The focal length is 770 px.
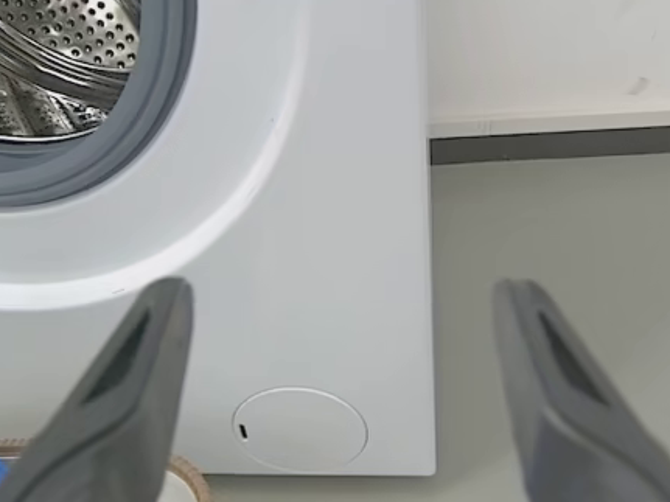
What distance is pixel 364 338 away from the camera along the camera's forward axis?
57.6 cm

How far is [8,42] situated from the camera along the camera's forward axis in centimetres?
87.2

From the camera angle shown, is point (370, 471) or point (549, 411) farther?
point (370, 471)

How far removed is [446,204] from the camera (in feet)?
3.51

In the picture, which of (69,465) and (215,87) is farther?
(215,87)

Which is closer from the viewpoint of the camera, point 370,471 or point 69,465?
point 69,465

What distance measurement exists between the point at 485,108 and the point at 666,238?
12.15 inches

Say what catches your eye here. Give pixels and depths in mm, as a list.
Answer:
- round filter cover [300,429]: 644 mm

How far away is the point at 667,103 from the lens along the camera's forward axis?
1.08m

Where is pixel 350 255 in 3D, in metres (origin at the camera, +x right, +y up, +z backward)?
(0.009, -0.003, -0.530)

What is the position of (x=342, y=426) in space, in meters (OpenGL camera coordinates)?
(0.004, -0.146, -0.638)

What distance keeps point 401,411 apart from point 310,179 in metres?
0.23

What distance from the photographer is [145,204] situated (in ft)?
1.76

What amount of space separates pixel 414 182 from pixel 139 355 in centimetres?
40.6

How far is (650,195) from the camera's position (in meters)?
1.05

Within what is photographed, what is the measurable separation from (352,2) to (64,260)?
0.29 metres

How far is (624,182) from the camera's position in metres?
1.08

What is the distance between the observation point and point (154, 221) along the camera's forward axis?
54.6cm
